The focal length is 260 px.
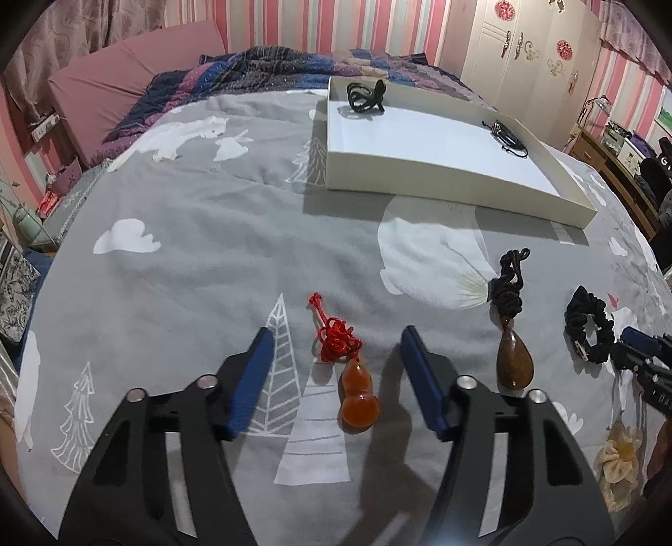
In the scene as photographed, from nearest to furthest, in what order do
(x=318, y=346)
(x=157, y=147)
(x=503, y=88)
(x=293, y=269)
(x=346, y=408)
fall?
(x=346, y=408) < (x=318, y=346) < (x=293, y=269) < (x=157, y=147) < (x=503, y=88)

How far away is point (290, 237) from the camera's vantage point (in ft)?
0.544

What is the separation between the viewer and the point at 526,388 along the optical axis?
0.114 m

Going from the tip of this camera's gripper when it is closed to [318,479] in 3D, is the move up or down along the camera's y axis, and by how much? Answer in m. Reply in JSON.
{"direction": "down", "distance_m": 0.061}

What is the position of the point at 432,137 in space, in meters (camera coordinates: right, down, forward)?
(0.120, -0.161, 0.276)

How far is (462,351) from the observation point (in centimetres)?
12.9

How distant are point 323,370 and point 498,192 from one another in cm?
20.0

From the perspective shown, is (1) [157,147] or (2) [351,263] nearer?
(2) [351,263]

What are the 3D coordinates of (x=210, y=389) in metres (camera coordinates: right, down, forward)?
(-0.039, 0.038, 0.068)

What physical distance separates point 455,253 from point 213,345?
165 mm

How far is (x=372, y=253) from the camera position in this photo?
6.44 inches

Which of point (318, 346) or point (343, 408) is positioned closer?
point (343, 408)

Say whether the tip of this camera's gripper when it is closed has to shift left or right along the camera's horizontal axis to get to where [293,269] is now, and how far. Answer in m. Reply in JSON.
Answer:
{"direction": "left", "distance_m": 0.025}

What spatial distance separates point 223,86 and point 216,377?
147.3 centimetres

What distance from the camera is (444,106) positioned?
1.065 ft

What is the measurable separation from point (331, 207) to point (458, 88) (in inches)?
71.17

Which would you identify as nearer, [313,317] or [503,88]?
[313,317]

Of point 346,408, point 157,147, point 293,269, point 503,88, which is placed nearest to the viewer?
point 346,408

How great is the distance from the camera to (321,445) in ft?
0.324

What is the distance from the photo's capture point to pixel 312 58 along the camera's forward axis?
117.9 centimetres

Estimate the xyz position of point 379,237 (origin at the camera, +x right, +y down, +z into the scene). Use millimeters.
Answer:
(30, -21, 172)

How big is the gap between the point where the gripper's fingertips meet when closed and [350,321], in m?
0.012

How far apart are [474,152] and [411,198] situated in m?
0.162

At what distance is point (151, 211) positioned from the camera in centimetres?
17.1

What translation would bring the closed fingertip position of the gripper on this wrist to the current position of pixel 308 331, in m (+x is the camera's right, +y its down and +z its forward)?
(-0.013, -0.002, 0.000)

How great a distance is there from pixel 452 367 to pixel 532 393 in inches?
1.31

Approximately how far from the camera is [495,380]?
119 mm
